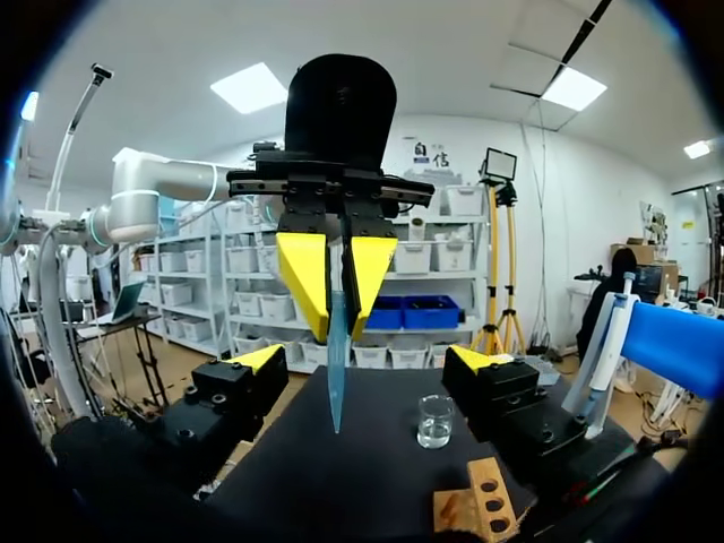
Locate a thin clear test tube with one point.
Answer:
(336, 362)

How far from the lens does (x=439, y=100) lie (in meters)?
1.89

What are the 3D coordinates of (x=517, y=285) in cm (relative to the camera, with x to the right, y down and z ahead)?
(154.3, 22.2, 208.6)

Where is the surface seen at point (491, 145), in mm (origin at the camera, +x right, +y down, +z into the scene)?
(1351, -1281, 2097)

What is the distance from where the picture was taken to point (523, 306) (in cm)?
207.2

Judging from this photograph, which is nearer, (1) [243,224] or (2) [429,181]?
(1) [243,224]

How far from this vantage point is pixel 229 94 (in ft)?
4.92

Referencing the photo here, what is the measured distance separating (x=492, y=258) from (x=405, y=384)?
1.33m

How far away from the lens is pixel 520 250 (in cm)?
207.8

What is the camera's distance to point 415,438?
340 mm

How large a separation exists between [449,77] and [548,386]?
7.394 ft

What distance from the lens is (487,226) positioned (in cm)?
161.3

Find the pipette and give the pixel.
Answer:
(605, 341)

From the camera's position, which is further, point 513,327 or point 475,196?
point 513,327

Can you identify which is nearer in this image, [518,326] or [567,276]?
[518,326]

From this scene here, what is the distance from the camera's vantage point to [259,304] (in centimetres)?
204.2

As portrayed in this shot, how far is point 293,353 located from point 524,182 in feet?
9.45

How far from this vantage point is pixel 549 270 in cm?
202.1

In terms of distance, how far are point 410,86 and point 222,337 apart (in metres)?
3.22
